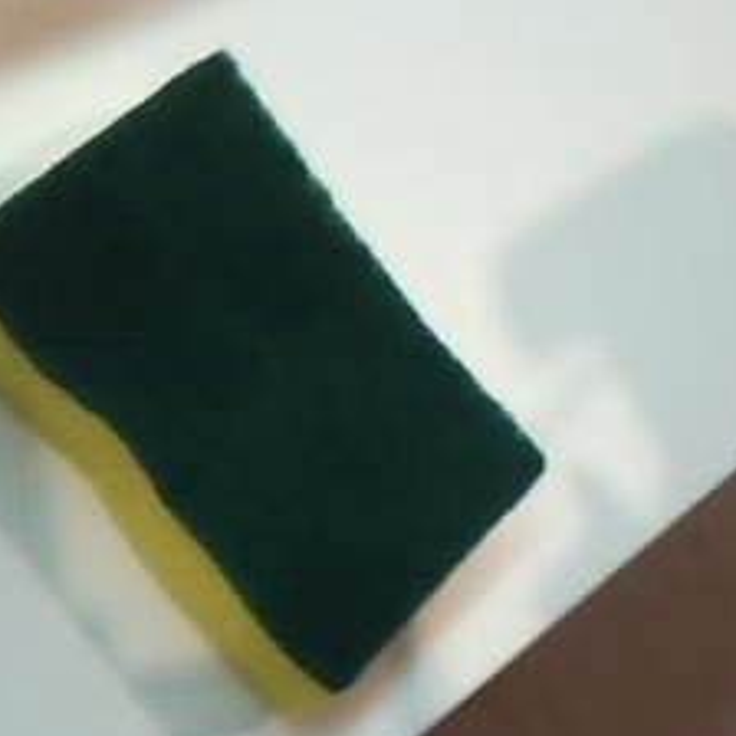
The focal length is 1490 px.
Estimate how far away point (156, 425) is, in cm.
25.7
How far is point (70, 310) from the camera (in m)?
0.25
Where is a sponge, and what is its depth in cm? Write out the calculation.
Pixel: (172, 300)
Edge pixels: (58, 165), (413, 609)
Apparent size = √((413 − 58)² + (609 − 165)²) = 568 px
Real size ≈ 10.0 cm
Distance = focal length × real size / apparent size = 1490 × 10.0 / 568 = 26.2 cm
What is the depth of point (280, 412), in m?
0.27
